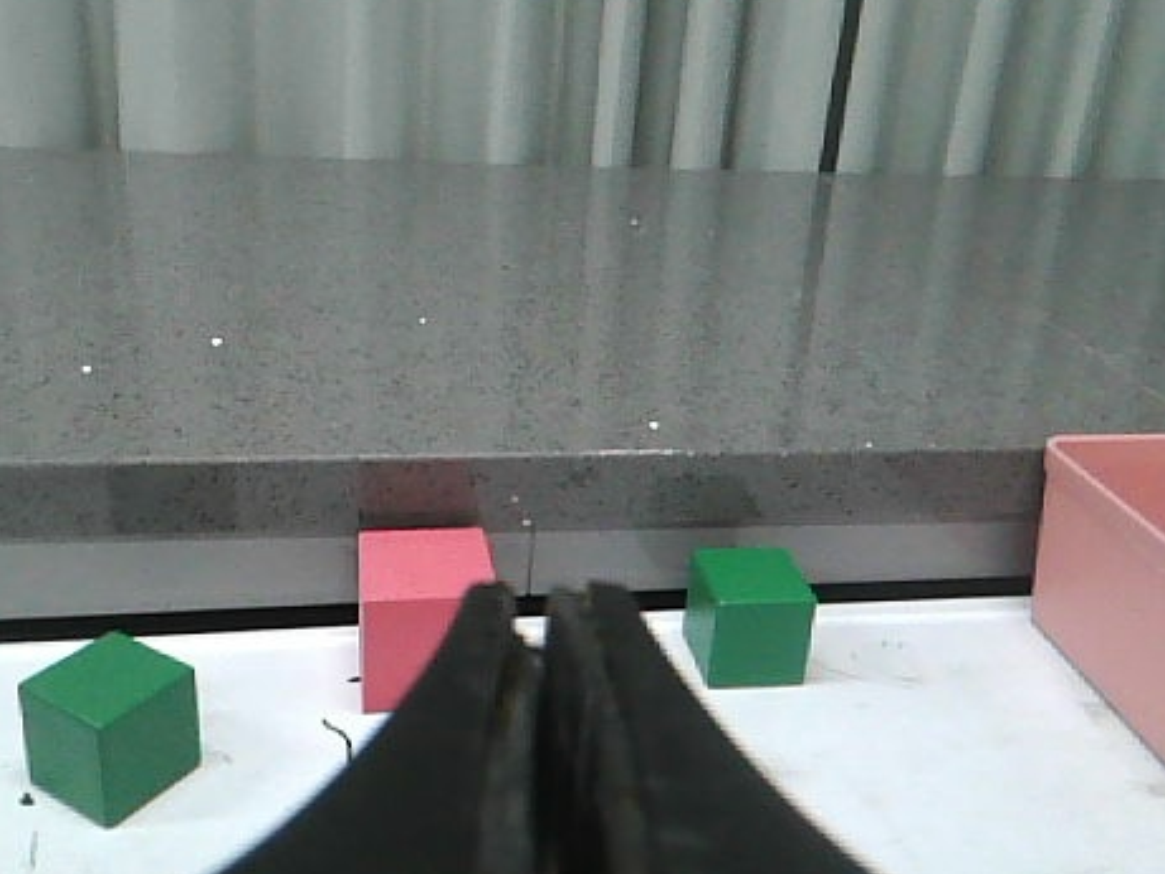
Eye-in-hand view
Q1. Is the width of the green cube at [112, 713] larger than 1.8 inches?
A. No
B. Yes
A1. B

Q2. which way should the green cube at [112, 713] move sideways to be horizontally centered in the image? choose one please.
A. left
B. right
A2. B

